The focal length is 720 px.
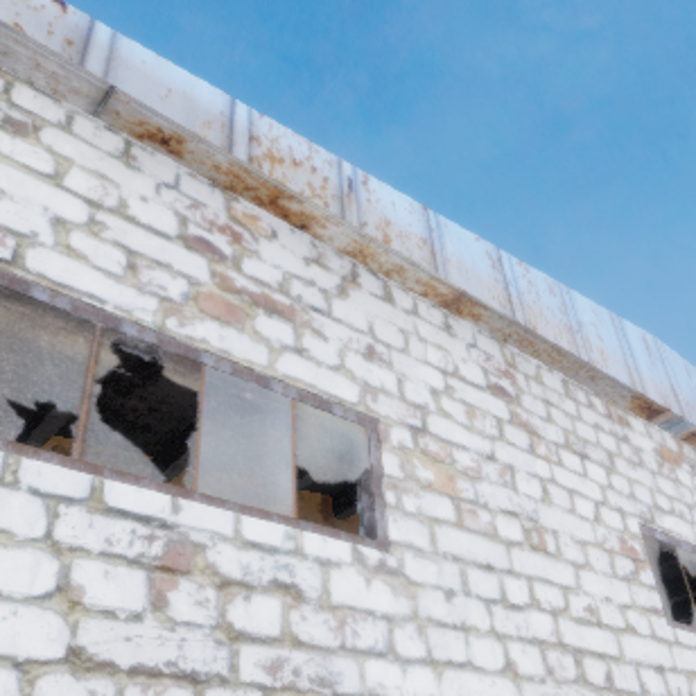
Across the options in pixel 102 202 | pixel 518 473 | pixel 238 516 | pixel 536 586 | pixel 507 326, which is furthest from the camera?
pixel 507 326

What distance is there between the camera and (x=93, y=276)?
430cm

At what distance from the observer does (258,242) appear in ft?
18.0

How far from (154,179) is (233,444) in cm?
492

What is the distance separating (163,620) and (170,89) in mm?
3617

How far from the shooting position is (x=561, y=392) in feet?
24.8

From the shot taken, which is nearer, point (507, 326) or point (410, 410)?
point (410, 410)

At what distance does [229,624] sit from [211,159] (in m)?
3.27

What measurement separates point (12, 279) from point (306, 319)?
6.86 feet

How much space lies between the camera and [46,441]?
8026mm

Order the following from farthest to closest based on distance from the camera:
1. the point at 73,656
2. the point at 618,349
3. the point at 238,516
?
the point at 618,349
the point at 238,516
the point at 73,656

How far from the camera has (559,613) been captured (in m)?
5.60

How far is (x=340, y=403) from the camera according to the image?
5172 millimetres

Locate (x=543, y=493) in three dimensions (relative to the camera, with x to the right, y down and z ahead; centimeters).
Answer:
(174, 131, 634)

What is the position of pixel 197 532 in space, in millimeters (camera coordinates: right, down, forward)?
(-810, 1009, 3862)

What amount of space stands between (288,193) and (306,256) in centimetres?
51

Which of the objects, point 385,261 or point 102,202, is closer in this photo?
point 102,202

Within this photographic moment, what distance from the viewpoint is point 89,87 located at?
4.84 m

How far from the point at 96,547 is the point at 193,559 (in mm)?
527

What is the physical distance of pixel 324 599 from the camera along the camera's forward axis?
417 cm

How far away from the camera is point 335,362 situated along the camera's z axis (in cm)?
537

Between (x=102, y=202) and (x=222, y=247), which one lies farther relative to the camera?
(x=222, y=247)

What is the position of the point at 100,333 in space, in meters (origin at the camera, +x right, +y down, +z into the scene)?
(-1.45, -0.07, 4.27)
